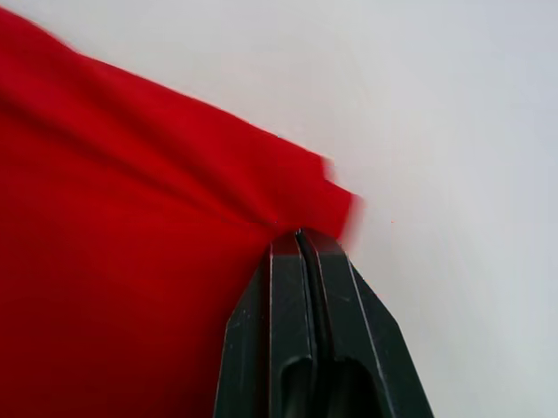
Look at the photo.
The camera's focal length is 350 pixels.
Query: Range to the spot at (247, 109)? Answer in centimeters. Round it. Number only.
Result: 10
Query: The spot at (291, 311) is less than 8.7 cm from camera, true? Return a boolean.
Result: True
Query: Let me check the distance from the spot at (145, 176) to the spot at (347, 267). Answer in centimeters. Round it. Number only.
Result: 6
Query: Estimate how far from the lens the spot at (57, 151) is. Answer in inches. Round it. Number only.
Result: 3
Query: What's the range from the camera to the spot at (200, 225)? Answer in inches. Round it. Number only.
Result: 4
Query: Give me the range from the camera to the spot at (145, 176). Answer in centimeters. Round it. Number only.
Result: 9
